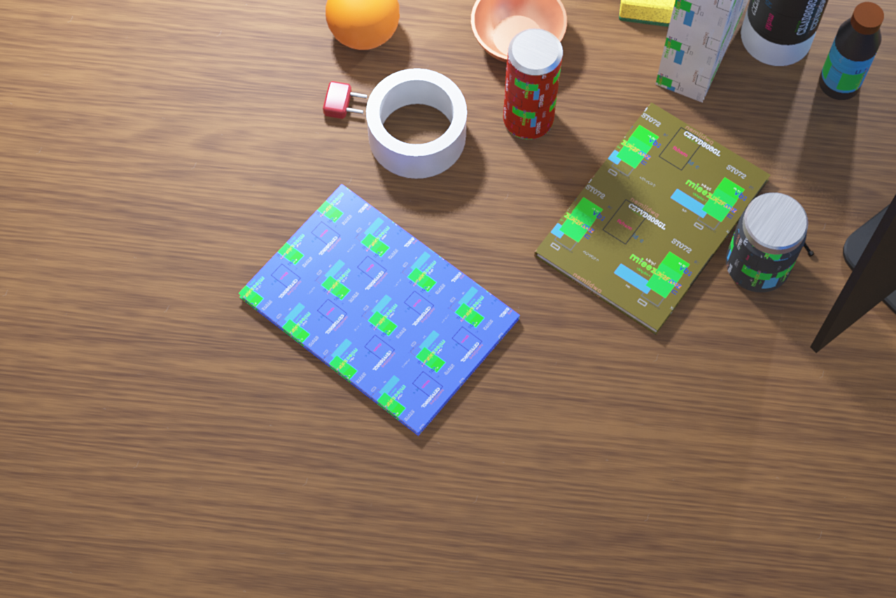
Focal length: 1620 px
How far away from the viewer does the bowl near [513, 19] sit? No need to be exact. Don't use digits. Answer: Six feet
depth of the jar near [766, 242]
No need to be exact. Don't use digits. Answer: Five feet
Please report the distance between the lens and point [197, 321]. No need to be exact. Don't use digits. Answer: Five feet
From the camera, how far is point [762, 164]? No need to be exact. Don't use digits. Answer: Five feet
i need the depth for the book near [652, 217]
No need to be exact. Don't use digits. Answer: Five feet
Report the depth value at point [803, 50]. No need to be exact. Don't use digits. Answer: Six feet
